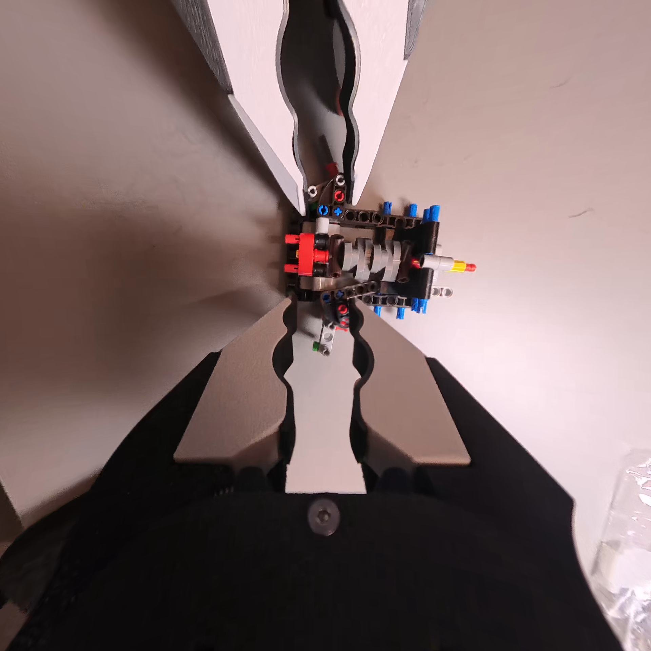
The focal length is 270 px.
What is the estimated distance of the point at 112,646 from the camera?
37mm

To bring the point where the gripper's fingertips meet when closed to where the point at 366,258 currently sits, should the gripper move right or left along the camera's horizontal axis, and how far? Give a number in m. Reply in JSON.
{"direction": "right", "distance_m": 0.022}

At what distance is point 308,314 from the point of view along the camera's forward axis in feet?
0.61

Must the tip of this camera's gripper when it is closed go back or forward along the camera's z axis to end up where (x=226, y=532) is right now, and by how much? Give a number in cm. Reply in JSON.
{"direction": "back", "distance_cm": 10.5}

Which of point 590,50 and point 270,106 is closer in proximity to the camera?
point 270,106

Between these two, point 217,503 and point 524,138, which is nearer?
point 217,503

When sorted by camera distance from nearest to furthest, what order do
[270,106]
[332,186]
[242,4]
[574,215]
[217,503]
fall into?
[217,503] < [242,4] < [270,106] < [332,186] < [574,215]

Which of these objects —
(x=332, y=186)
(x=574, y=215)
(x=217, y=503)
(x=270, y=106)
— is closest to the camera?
(x=217, y=503)

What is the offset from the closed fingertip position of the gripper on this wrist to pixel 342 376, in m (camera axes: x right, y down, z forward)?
(0.013, 0.052, 0.048)

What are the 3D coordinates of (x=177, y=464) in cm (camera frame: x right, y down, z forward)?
(-3.4, 3.1, 6.2)

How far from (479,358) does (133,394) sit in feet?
0.83

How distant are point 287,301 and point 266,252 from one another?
0.07m

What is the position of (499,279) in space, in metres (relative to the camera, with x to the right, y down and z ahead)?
(0.120, -0.032, 0.188)

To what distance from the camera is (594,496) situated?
23.7 centimetres

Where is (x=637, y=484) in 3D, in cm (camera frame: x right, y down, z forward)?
(26.4, 13.4, 23.2)

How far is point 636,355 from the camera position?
20.7cm

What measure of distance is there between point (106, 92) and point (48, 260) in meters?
0.10

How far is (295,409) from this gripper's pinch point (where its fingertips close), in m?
0.10

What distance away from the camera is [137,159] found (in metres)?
0.16

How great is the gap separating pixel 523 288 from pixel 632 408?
0.470 feet

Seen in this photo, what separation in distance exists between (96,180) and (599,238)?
32.3 cm

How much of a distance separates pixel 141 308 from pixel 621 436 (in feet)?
1.25

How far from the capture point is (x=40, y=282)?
0.573 feet

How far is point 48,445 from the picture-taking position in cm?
20.1

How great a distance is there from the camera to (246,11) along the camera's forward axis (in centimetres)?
9.0

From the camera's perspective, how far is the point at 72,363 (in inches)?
7.41

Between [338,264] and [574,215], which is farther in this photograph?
[574,215]
